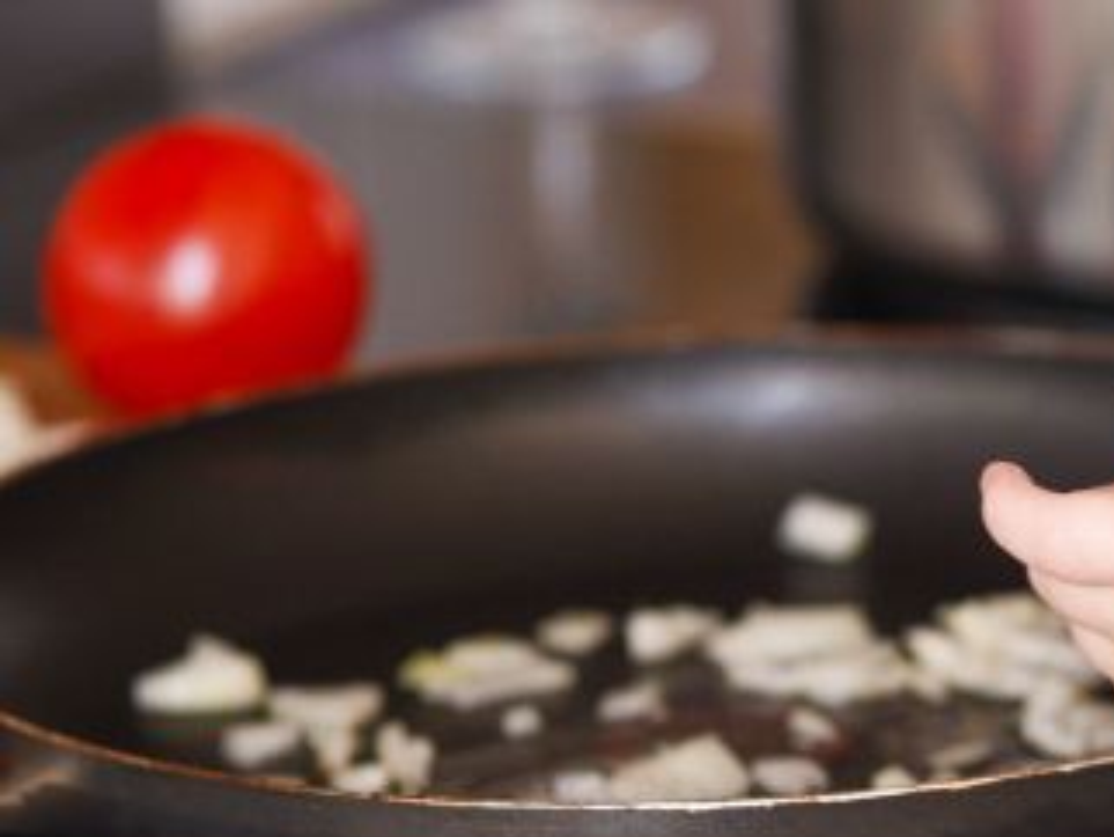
What's the z-distance of the red tomato from the camera?

1.044 m

How wide does the hand have to open to take the red tomato?

0.071 m

